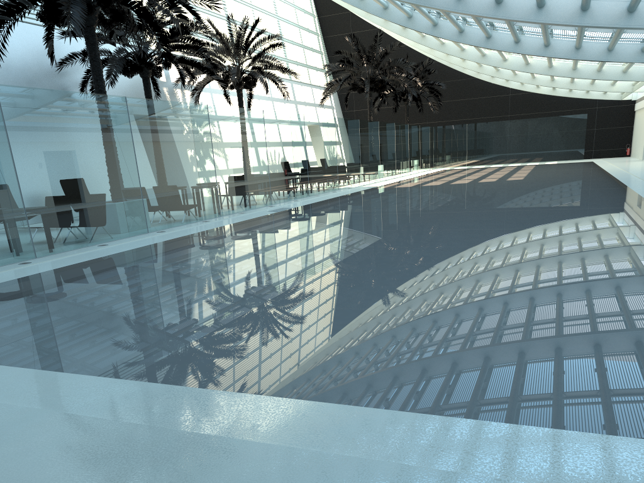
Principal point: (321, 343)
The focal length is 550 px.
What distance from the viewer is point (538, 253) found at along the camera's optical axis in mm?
6926

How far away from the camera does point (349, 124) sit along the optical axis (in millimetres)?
22064

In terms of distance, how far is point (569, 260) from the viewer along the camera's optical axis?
6.37 meters

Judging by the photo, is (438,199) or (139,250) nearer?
(139,250)

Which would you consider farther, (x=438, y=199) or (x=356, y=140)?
(x=356, y=140)

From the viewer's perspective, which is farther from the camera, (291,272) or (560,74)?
(560,74)

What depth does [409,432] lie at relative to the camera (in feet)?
8.93

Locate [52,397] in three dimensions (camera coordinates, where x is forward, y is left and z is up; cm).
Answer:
(344, 169, -34)

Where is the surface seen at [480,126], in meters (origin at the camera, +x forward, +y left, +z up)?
(35.31, -10.19, 13.96)

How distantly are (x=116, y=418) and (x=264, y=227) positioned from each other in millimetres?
8977

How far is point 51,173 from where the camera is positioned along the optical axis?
30.4 ft

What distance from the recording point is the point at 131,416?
309 cm

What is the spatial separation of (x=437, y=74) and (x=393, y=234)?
32.1 metres

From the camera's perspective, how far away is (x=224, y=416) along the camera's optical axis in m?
3.02

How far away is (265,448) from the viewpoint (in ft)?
8.54

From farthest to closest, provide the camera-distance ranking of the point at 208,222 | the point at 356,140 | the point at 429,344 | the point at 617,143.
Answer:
the point at 617,143 → the point at 356,140 → the point at 208,222 → the point at 429,344

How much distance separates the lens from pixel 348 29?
124 feet

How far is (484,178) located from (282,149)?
9.99 meters

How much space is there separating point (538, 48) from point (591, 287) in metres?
16.5

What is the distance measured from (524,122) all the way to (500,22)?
67.2 feet

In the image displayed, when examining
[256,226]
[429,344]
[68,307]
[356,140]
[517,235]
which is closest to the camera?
[429,344]

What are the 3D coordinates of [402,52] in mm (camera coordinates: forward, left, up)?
(36847, -5389, 19557)

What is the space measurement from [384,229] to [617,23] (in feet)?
25.7
